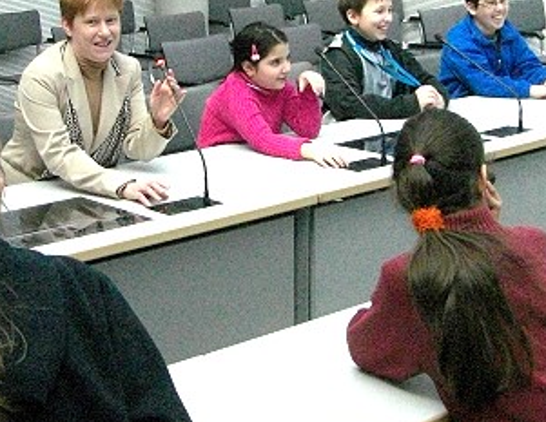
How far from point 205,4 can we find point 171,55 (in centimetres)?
228

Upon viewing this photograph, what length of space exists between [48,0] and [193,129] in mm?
3735

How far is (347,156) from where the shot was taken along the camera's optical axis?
13.4 ft

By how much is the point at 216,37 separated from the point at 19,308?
5086mm

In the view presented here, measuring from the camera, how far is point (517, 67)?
549 centimetres

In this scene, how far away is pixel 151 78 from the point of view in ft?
17.5

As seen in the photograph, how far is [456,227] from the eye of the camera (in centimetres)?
214

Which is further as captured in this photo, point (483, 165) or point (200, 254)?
point (200, 254)

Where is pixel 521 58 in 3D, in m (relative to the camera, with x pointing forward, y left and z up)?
(5.47, -1.08, 0.66)

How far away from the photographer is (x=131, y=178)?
365 cm

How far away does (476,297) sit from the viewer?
2.01 metres

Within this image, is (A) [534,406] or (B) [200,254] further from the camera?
(B) [200,254]

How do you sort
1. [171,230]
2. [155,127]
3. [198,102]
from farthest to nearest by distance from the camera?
[198,102]
[155,127]
[171,230]

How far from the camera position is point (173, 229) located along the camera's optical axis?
3.29 meters

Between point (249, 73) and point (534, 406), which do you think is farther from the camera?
point (249, 73)

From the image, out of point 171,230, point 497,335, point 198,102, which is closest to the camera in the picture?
point 497,335

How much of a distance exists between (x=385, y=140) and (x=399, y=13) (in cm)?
449

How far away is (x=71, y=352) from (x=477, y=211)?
3.15ft

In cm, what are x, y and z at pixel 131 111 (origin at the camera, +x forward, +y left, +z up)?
(392, 44, 31)

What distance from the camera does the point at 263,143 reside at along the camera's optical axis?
415 cm

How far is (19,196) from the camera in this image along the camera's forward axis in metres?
3.66

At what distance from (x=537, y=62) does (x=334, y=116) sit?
47.0 inches

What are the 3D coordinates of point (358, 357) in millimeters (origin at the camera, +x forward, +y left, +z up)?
(2320, -156, -268)
